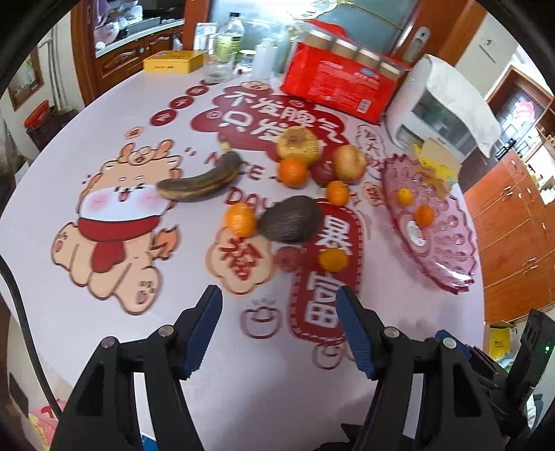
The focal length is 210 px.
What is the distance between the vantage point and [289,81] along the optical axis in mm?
435

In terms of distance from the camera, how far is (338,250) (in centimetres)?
25.9

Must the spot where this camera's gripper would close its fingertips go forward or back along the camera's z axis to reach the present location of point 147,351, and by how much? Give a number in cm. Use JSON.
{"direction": "back", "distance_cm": 7.0}

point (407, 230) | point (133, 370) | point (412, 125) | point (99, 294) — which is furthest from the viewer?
point (412, 125)

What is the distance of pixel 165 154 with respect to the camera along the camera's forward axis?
0.982 ft

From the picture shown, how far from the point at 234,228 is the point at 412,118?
0.504 m

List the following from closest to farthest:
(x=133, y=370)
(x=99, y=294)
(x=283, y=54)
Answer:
(x=133, y=370) → (x=99, y=294) → (x=283, y=54)

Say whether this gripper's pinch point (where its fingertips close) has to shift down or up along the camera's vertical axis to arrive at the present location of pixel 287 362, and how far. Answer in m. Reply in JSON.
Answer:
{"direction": "down", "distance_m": 0.109}

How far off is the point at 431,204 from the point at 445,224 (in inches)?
2.12

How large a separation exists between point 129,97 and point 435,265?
2.553ft

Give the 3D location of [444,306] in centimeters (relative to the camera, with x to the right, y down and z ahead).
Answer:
(32.2, 13.5, 29.7)

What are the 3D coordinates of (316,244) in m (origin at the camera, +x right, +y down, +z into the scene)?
(0.055, 0.012, 0.289)

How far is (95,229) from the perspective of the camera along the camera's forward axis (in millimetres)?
219

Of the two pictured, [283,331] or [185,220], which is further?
[185,220]

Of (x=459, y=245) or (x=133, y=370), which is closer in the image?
(x=133, y=370)

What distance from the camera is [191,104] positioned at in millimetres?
374

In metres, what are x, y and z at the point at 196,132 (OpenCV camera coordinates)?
(-0.145, -0.188, 0.337)

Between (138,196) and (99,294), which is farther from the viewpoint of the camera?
(138,196)

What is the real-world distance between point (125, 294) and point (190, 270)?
0.090m

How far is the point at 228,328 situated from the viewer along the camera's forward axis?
0.709 feet

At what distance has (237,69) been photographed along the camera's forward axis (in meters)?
0.489

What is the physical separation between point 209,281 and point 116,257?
13.0 cm

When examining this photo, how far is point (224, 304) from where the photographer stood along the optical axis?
0.227 m

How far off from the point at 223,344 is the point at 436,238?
1.416 feet

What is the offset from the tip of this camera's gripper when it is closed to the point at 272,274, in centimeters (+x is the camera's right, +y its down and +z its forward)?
(-0.5, 1.2, 12.6)

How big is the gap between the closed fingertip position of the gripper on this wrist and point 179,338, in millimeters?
70

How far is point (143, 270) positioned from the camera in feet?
0.715
